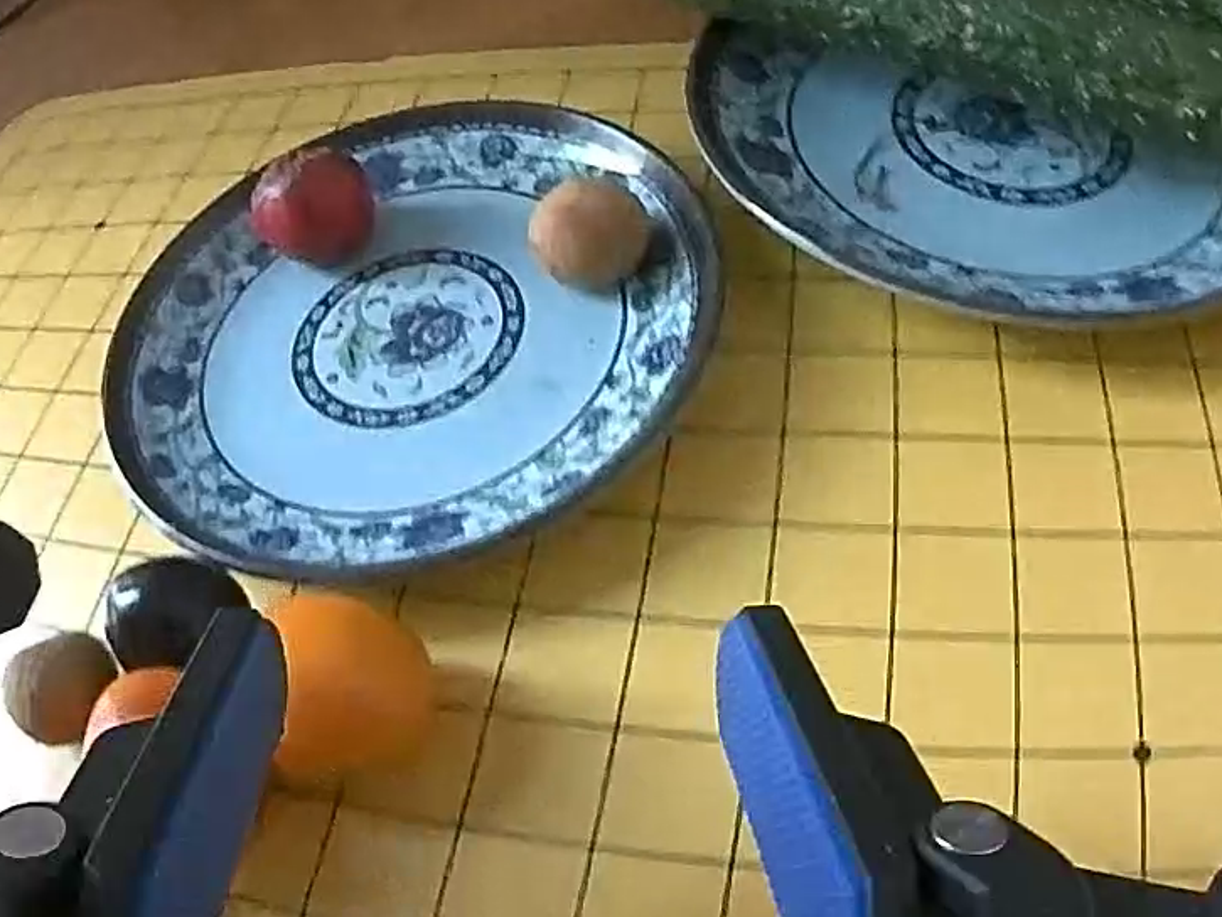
How wide is the brown fruit at (592, 231) from the gripper's point of view? Tell me briefly.
=> Looks like 26 mm.
Exceeds 70 mm in width: the red fruit at (312, 201)?
=> Nope.
The yellow grid board and the red fruit at (312, 201): which is further from the camera? Tell me briefly.
=> The red fruit, by depth.
what is distance of the brown fruit at (592, 231) to the camera
Tell me briefly.
=> The brown fruit at (592, 231) sits about 229 mm away.
In the actual world, the red fruit at (312, 201) is how far from the blue patterned plate at (405, 407)? Tell me briefly.
=> 59 mm or so.
